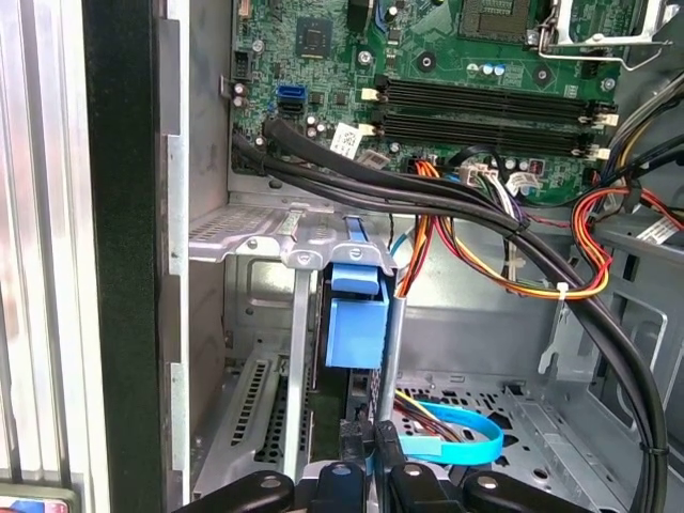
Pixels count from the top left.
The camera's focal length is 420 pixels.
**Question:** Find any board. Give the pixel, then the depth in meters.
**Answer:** [481, 63], 0.265 m

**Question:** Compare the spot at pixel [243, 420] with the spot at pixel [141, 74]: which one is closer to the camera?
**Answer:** The spot at pixel [141, 74].

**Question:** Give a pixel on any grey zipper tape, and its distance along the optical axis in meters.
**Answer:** Not found.

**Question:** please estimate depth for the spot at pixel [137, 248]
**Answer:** 0.131 m.

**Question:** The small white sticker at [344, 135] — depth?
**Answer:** 0.210 m.

